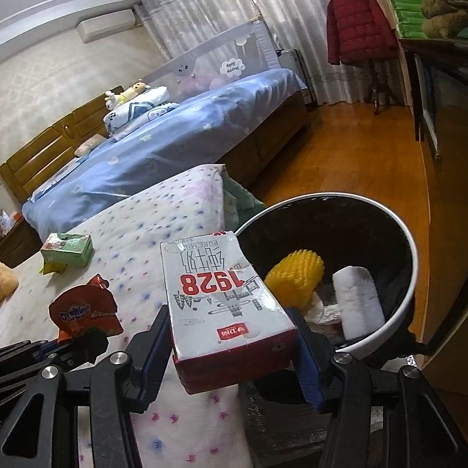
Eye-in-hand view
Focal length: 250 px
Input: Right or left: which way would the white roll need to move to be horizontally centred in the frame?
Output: Left.
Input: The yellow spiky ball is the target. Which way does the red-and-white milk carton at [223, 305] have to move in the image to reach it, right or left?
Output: Right.
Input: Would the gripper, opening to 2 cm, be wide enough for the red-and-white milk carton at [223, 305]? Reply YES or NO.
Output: NO.
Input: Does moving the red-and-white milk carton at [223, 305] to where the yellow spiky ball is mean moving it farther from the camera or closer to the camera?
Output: Farther.
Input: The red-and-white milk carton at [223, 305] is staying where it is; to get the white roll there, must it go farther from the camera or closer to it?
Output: Closer.
